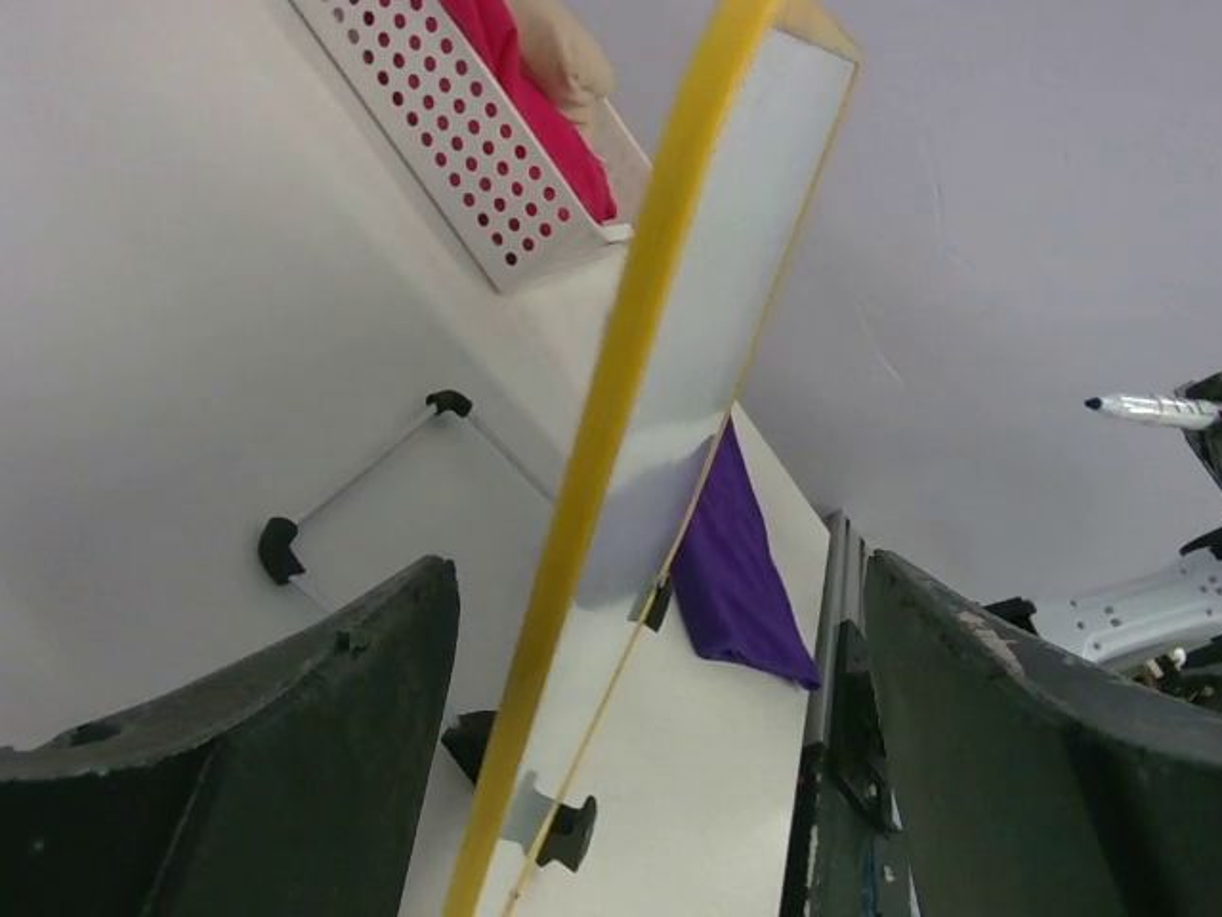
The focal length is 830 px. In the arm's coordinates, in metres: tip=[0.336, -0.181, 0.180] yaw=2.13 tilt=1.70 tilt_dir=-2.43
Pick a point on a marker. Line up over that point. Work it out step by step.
Marker: at (1163, 411)
Where the gripper would land: (613, 591)
Offset right in the picture: about 0.159 m
Offset up in the picture: about 0.126 m
Picture right, in the arm's axes = (cos(yaw), sin(yaw)) = (cos(2.13), sin(2.13)) = (-0.531, 0.848)
Picture up, in the arm's axes = (-sin(yaw), cos(yaw)) = (-0.848, -0.531)
Move = offset right * picture right + offset up * picture up = 0.159 * (-0.531, 0.848) + 0.126 * (-0.848, -0.531) = (-0.191, 0.068) m
Goal = tip + move = (0.336, -0.181) + (-0.191, 0.068) = (0.145, -0.113) m
Length of the move = sqrt((-0.191)^2 + 0.068^2) = 0.203 m
Lined up to begin with (within 0.02 m)? 0.203 >= 0.02, so no
